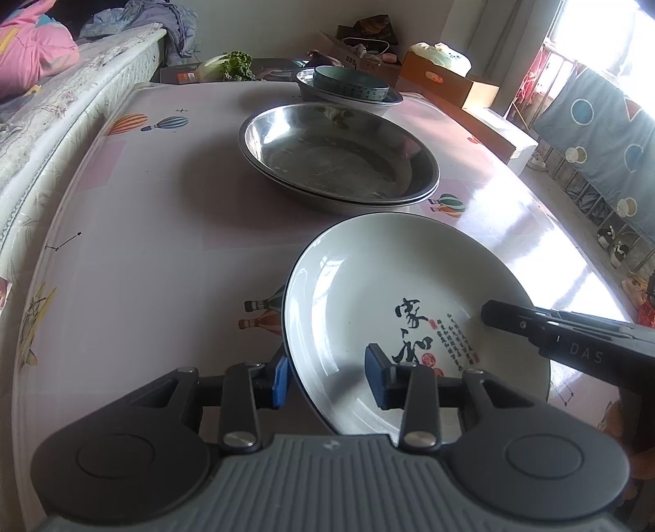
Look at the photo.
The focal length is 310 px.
Euclidean distance the teal bowl at (350, 84) to the table at (143, 229):
31cm.
nearer to lens (the table at (143, 229) / the teal bowl at (350, 84)):
The table.
d(point (181, 126), point (249, 267)):
25cm.
point (305, 411) camera range:
15cm.
which farther point (249, 267) or point (332, 80):
Point (332, 80).
more distant: point (449, 128) or point (228, 324):
Point (449, 128).
